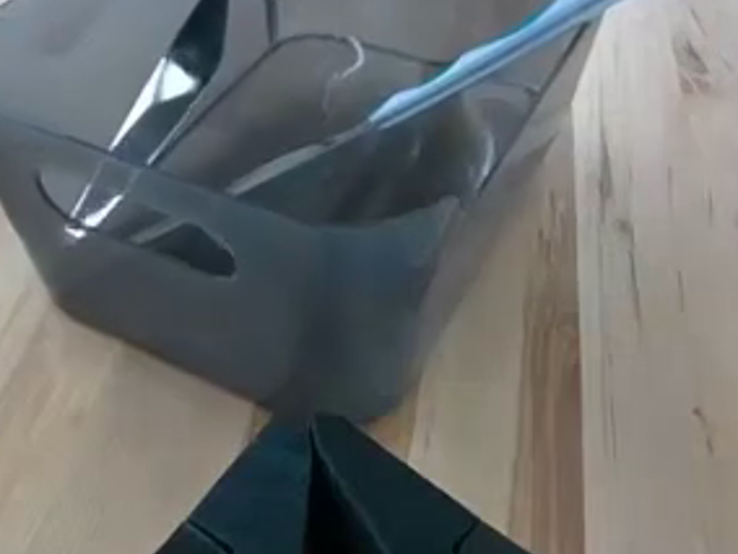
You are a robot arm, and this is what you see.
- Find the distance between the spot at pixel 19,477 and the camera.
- around 207 millimeters
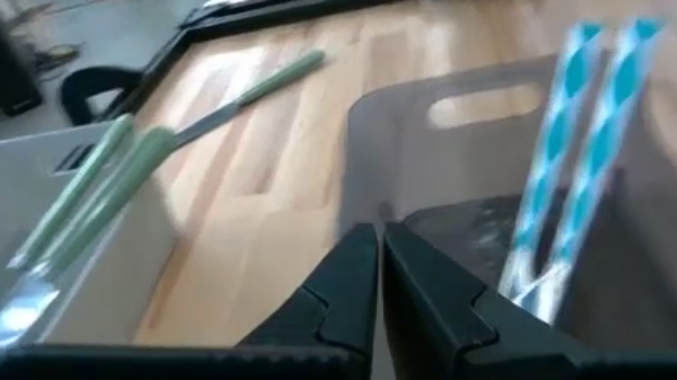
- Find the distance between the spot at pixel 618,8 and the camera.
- around 440 millimeters
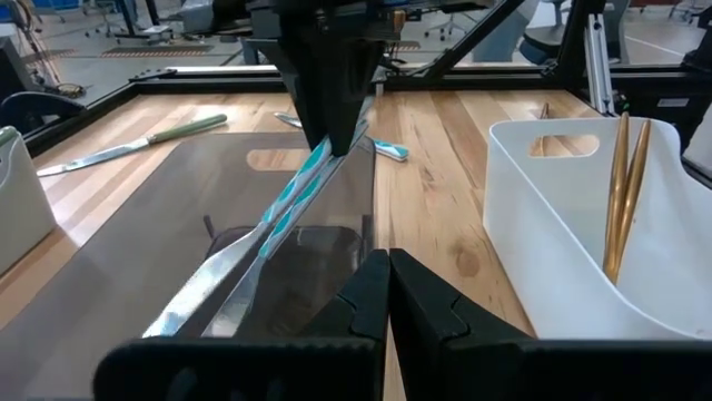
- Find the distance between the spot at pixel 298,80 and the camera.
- around 213 millimeters
